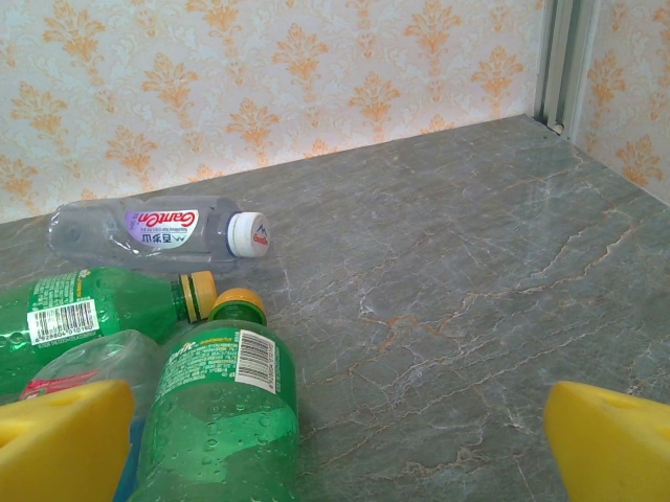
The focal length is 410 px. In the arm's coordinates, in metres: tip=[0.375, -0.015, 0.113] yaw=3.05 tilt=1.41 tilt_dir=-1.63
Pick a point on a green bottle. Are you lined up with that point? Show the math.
Green bottle: at (220, 441)
Going straight down, the gripper lands: below the picture
Offset right in the picture ≈ -0.049 m
Offset up in the picture ≈ 0.018 m
Picture right, in the arm's axes = (cos(yaw), sin(yaw)) = (cos(3.05), sin(3.05)) = (-0.996, 0.091)
Picture up, in the arm's axes = (-sin(yaw), cos(yaw)) = (-0.091, -0.996)
Move = offset right × picture right + offset up × picture up = -0.049 × (-0.996, 0.091) + 0.018 × (-0.091, -0.996) = (0.047, -0.022) m
Goal = tip + move = (0.375, -0.015) + (0.047, -0.022) = (0.422, -0.037) m
Distance to move = √(0.047² + (-0.022)²) = 0.052 m
Lined up (within 0.02 m)? 0.052 ≥ 0.02, so no
